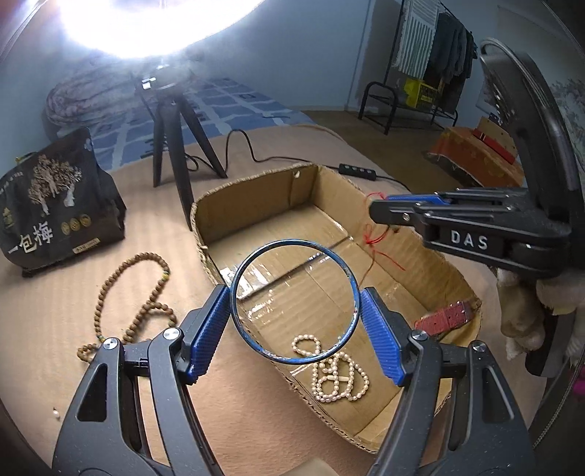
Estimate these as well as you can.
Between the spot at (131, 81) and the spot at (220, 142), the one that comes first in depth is the spot at (220, 142).
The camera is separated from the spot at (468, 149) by 1078 mm.
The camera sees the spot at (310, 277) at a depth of 225 mm.
